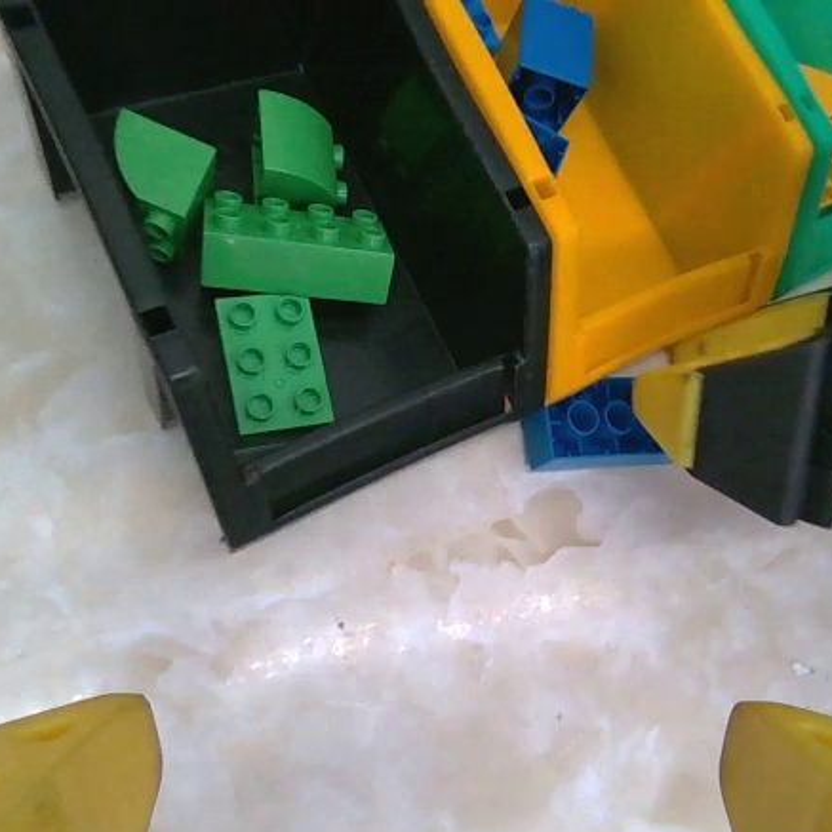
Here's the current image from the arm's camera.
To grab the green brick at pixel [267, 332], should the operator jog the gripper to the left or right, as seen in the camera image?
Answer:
left
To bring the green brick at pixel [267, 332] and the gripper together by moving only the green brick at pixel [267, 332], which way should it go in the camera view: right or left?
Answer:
right
